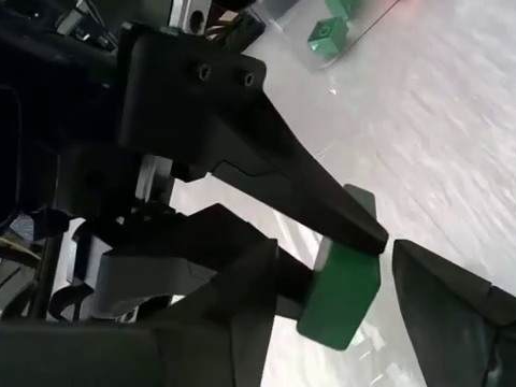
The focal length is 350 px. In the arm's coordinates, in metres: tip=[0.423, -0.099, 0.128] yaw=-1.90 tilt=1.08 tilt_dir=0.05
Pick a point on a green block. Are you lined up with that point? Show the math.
Green block: at (343, 292)
Going straight down, the gripper lands at: (325, 257)
Gap right in the picture ≈ 0.010 m
Gap up in the picture ≈ -0.016 m
Picture right, in the arm's axes = (cos(yaw), sin(yaw)) = (cos(-1.90), sin(-1.90)) = (-0.323, -0.946)
Picture up, in the arm's axes = (-sin(yaw), cos(yaw)) = (0.946, -0.323)
Move = gap right × picture right + gap up × picture up = 0.010 × (-0.323, -0.946) + (-0.016) × (0.946, -0.323) = (-0.018, -0.004) m
Target = tip + move = (0.423, -0.099) + (-0.018, -0.004) = (0.405, -0.103) m
Distance to move = √((-0.018)² + (-0.004)²) = 0.018 m
Lined up (within 0.02 m)? 0.018 < 0.02, so yes
